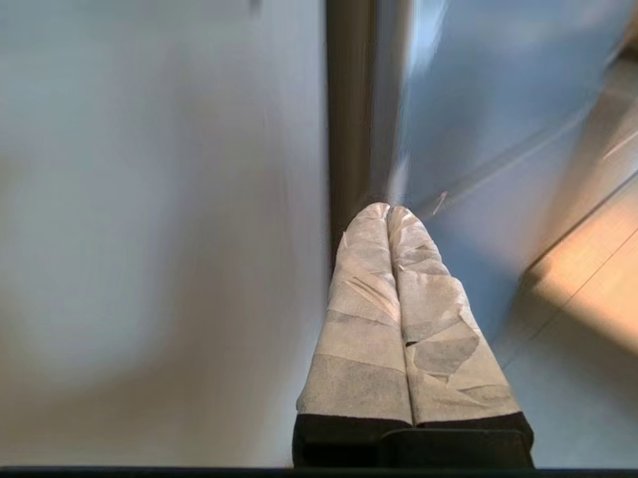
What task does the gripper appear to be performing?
The gripper appears to be moving near the gap between two upright panels, possibly to open or close a door, although the exact task is uncertain.
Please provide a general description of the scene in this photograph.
The photograph shows a gripper with two closed, tape-wrapped fingers extending from a black base. Smooth, slightly blurred upright surfaces stand ahead of it, separated by a dark vertical gap. A tiled floor is visible at the right, part of it lit by warm light.
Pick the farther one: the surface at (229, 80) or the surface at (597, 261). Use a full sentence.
Ranking the surface at (229, 80) and the surface at (597, 261) by depth, the farther comes out as the surface at (597, 261).
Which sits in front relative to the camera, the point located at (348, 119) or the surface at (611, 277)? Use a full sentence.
Comparing the point located at (348, 119) and the surface at (611, 277), the smaller distance from the camera belongs to the point located at (348, 119).
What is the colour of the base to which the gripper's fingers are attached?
The base of the gripper's fingers is black.
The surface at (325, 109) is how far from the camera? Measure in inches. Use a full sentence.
Along the camera's viewing axis, the surface at (325, 109) is 18.5 inches out.
